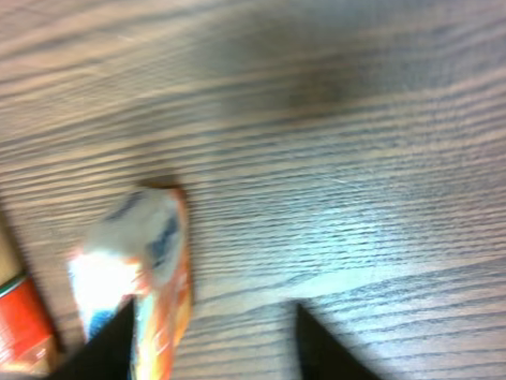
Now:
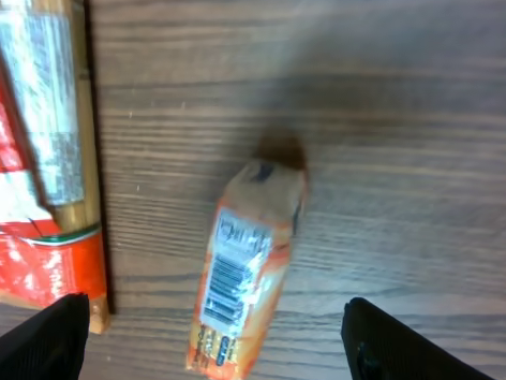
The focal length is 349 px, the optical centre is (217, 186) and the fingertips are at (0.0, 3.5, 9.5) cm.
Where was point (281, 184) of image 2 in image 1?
[143, 212]
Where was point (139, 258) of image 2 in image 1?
[71, 296]
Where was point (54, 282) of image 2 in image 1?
out of view
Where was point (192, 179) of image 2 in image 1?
[89, 216]
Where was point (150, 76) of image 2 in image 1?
[20, 130]
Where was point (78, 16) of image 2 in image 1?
out of view
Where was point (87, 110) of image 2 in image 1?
out of view
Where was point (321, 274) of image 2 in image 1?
[228, 277]
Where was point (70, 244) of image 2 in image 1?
out of view
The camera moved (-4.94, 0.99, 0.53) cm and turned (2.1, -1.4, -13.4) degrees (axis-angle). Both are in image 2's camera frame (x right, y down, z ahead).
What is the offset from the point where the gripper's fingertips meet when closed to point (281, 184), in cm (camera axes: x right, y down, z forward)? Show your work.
In image 1: (143, 212)
Lens distortion: small
Without the rotation = (143, 212) rotated by (-2.1, 1.4, 13.4) degrees = (146, 208)
Disparity in x = 146 − 281 = -135 px
Pixels from centre = 146 − 217 = -71 px
Depth = (focal length × move right − pixels from centre × move ahead) ÷ disparity = (349 × (-4.94) − (-71) × 0.53) ÷ (-135) = (-1724.06 − (-37.63)) ÷ (-135) = -1686.43 ÷ (-135) = 12.5 cm
Right of the camera = (x − centre x) × depth ÷ focal length = (281 − 217) × 12.5 ÷ 349 = 2.3 cm
Down from the camera = (y − centre y) × depth ÷ focal length = (184 − 186) × 12.5 ÷ 349 = -0.1 cm
Offset = (right, down, depth) − fingertips = (2.3, -0.1, 12.5) − (0.0, 3.5, 9.5) = (2.3, -3.6, 3.0) cm
Is that point where the fingertips would close? no
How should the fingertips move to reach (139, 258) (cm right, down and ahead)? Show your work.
In image 1: (71, 296)
Lens distortion: small
Without the rotation = (71, 296) rotated by (-2.1, 1.4, 13.4) degrees = (57, 273)
Disparity in x = 57 − 139 = -82 px
Pixels from centre = 57 − 217 = -160 px
Depth = (focal length × move right − pixels from centre × move ahead) ÷ disparity = (349 × (-4.94) − (-160) × 0.53) ÷ (-82) = (-1724.06 − (-84.8)) ÷ (-82) = -1639.26 ÷ (-82) = 20.0 cm
Right of the camera = (x − centre x) × depth ÷ focal length = (139 − 217) × 20.0 ÷ 349 = -4.5 cm
Down from the camera = (y − centre y) × depth ÷ focal length = (258 − 186) × 20.0 ÷ 349 = 4.1 cm
Offset = (right, down, depth) − fingertips = (-4.5, 4.1, 20.0) − (0.0, 3.5, 9.5) = (-4.5, 0.6, 10.5) cm
Is that point where the fingertips would close? no
